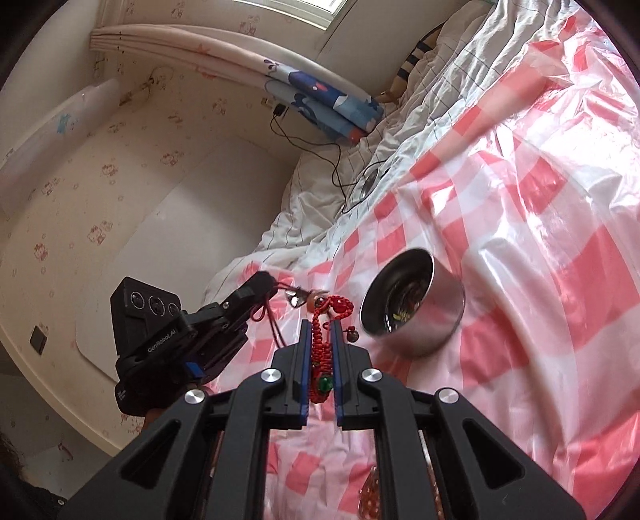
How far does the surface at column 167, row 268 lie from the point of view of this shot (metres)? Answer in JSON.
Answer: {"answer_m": 0.819}
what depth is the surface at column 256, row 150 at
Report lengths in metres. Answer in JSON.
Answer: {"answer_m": 1.252}
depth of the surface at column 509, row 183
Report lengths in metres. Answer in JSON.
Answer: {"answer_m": 0.177}
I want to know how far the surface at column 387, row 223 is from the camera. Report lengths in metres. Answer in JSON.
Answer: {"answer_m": 0.414}
